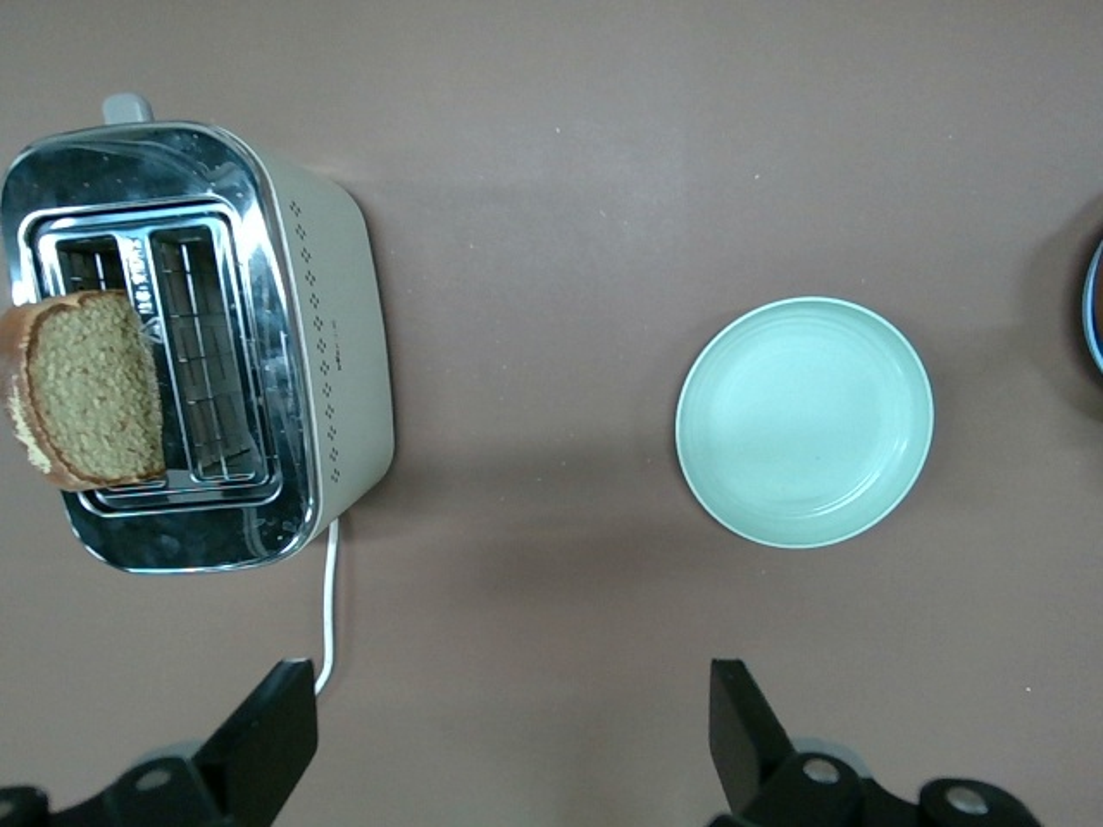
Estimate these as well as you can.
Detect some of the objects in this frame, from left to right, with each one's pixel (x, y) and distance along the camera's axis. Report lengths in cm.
1. bread slice: [83, 398], 34.8 cm
2. silver white toaster: [249, 274], 35.4 cm
3. mint green plate: [803, 422], 53.5 cm

